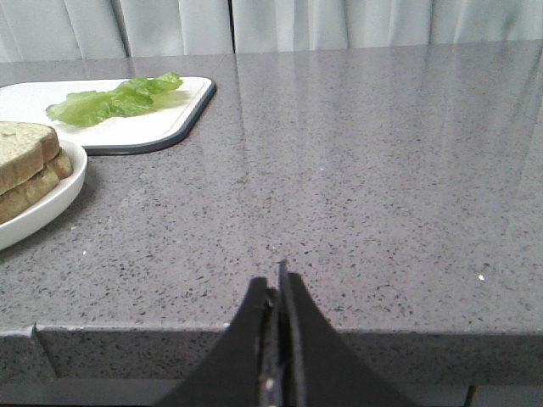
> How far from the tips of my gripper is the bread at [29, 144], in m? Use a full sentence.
The separation between the fingertips and the bread at [29, 144] measures 0.270 m.
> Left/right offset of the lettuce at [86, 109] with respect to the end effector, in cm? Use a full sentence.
The horizontal offset in the image from the tool tip to the lettuce at [86, 109] is 19.5 cm to the left.
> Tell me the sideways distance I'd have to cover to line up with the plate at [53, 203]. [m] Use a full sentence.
Taken left-right from the claw, the plate at [53, 203] is located 0.145 m to the left.
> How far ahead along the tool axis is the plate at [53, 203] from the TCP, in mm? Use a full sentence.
The forward distance from the fingertips along the tool axis to the plate at [53, 203] is 157 mm.
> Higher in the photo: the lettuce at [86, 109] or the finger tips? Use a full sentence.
In the photo, the lettuce at [86, 109] appears higher than the finger tips.
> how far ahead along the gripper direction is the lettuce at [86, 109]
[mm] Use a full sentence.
Along the tool axis, the lettuce at [86, 109] sits beyond the tool tip by 339 mm.
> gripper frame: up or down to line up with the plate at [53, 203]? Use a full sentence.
To aim directly at the plate at [53, 203], the end effector must shift, in its own frame, down.
